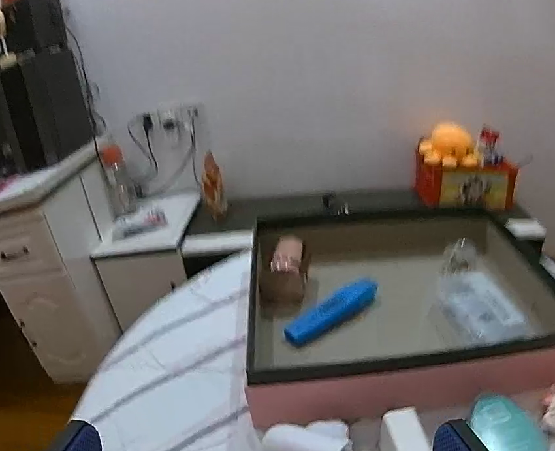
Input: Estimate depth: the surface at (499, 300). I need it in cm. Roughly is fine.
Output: 32cm
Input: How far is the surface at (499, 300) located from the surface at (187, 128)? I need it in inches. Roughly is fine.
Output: 50in
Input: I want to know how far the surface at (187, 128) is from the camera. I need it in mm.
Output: 1399mm
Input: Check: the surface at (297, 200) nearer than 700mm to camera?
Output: no
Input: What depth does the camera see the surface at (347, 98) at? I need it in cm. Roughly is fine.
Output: 135cm
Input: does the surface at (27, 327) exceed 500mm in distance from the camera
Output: yes
